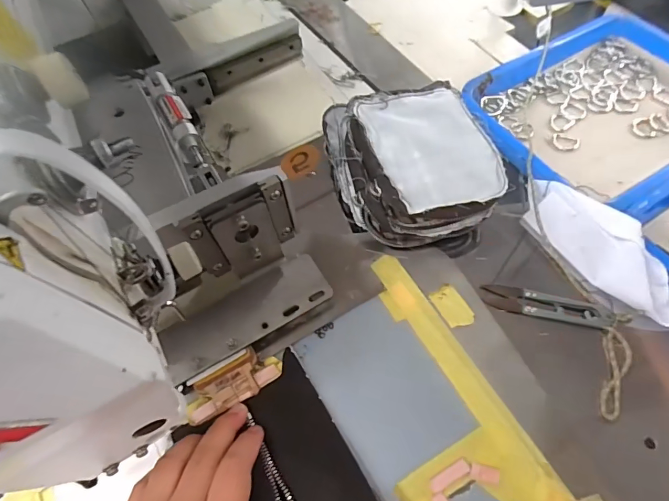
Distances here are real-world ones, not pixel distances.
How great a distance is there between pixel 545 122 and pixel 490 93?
0.073 m

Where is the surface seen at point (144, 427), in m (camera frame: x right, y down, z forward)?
(-0.101, 0.094, 0.219)

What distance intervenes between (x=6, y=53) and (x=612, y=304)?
45.4 centimetres

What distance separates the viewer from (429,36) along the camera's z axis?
0.576 meters

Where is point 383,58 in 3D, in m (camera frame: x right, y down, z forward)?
(0.066, -0.259, 0.556)

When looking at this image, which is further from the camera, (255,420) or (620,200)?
(620,200)

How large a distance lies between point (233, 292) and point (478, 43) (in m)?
0.478

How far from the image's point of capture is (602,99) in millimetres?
492

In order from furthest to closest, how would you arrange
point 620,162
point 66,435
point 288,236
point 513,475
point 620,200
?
point 620,162 → point 620,200 → point 288,236 → point 513,475 → point 66,435

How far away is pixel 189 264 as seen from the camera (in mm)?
233

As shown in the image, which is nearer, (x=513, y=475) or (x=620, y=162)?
(x=513, y=475)

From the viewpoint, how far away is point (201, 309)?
359 mm

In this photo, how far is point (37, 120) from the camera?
0.544 ft

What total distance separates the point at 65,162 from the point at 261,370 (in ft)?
0.833

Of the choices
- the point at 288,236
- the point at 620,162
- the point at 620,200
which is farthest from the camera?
the point at 620,162

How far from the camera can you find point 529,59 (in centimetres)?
50.1

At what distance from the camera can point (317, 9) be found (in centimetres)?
61.6

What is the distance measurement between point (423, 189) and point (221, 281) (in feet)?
0.643

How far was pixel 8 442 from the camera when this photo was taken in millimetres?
142

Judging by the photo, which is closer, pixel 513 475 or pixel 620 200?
pixel 513 475

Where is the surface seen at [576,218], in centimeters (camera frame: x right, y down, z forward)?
(22.5, -2.9, 38.4)

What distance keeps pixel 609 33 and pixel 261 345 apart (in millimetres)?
588

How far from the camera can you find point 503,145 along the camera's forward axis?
437mm
